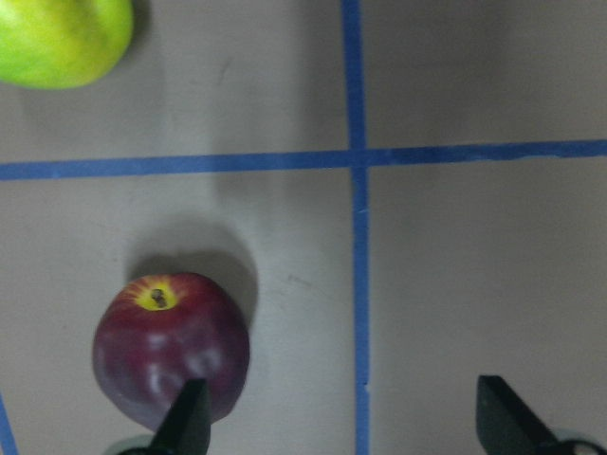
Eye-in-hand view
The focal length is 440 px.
At what distance from the camera does the point at (367, 39) appear in cm? Tell me briefly.
Approximately 22.1 cm.

Which is more close to camera, the point at (226, 195) or the point at (204, 441)? Tell me briefly.
I'd say the point at (204, 441).

Find the distance between the point at (126, 172) and the point at (174, 101). In cm, please. Tell me briefly.
Approximately 4.6 cm.

what is distance of the point at (174, 101) to the camera
In cm, please. Tell me briefly.
22.5 cm.

How much is the distance from the point at (58, 303) to the point at (204, 441) in cm? Tell me briefly.
Roughly 15.9 cm in a straight line.

Tell me the distance from the camera to the point at (58, 303). In cm, please. Tell me briefly.
Roughly 25.2 cm from the viewpoint.

